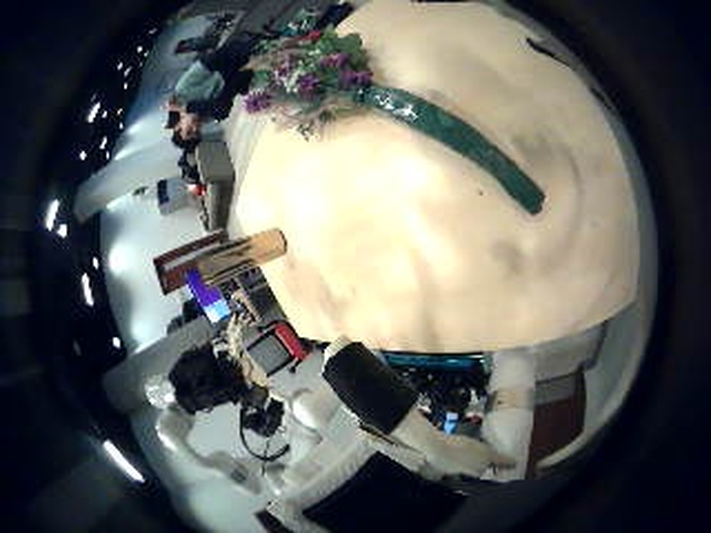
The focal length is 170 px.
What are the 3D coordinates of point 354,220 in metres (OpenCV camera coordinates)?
(0.006, -0.086, 0.341)

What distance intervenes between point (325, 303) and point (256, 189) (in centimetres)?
48.8

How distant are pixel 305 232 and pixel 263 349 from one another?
6.520 feet

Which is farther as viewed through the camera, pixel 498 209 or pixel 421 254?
pixel 421 254

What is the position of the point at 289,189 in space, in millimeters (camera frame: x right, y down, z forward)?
(-172, -204, 431)

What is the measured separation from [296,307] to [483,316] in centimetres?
64.9

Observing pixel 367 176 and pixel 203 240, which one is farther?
pixel 203 240

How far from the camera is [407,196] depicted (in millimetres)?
257

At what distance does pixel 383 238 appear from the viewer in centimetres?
31.7

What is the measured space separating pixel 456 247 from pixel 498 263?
72mm

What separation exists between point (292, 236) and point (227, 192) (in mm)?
3075

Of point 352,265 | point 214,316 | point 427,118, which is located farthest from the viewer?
point 214,316

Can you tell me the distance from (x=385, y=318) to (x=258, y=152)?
656mm

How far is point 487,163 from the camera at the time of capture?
14.0 centimetres

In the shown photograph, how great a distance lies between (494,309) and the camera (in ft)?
0.74

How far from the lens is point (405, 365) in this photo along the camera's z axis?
50.0cm

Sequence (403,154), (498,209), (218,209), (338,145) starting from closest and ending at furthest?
(498,209), (403,154), (338,145), (218,209)

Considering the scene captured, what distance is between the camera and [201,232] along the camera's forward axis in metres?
3.13

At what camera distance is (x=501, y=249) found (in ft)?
0.64

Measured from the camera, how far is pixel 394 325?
379 mm

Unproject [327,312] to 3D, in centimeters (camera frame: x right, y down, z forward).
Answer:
(-7.9, 16.4, 54.2)

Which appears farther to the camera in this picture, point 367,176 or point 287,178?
point 287,178

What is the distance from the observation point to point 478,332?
0.832 ft
